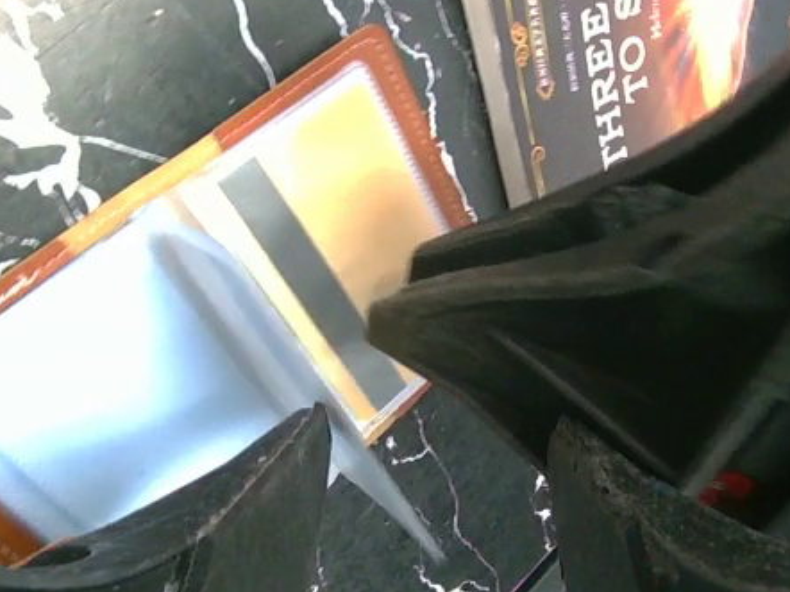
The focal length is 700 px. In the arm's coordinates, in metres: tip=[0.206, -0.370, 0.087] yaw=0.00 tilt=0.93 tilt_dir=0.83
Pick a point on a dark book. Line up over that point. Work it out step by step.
Dark book: pixel (621, 22)
Spot straight below the gripper: (288, 370)
Gap right in the picture ≈ 0.138 m
Gap up in the picture ≈ 0.106 m
Picture right, in the arm's axes = (cos(yaw), sin(yaw)) = (cos(0.00), sin(0.00)) = (1.000, 0.000)
Picture up, in the arm's axes = (-sin(yaw), cos(yaw)) = (0.000, 1.000)
Move = gap right × picture right + gap up × picture up = 0.138 × (1.000, 0.000) + 0.106 × (0.000, 1.000) = (0.138, 0.106) m
Goal = tip + move = (0.206, -0.370) + (0.138, 0.106) = (0.344, -0.264) m
Distance to move = √(0.138² + 0.106²) = 0.174 m
Lined up to begin with (within 0.02 m)? 0.174 ≥ 0.02, so no
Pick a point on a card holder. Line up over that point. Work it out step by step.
Card holder: pixel (188, 317)
Spot straight below the gripper: (288, 370)
Gap right in the picture ≈ -0.026 m
Gap up in the picture ≈ 0.019 m
Picture right, in the arm's axes = (cos(yaw), sin(yaw)) = (cos(0.00), sin(0.00)) = (1.000, 0.000)
Picture up, in the arm's axes = (-sin(yaw), cos(yaw)) = (0.000, 1.000)
Move = gap right × picture right + gap up × picture up = -0.026 × (1.000, 0.000) + 0.019 × (0.000, 1.000) = (-0.026, 0.019) m
Goal = tip + move = (0.206, -0.370) + (-0.026, 0.019) = (0.180, -0.351) m
Distance to move = √((-0.026)² + 0.019²) = 0.032 m
Lined up to begin with (within 0.02 m)? 0.032 ≥ 0.02, so no
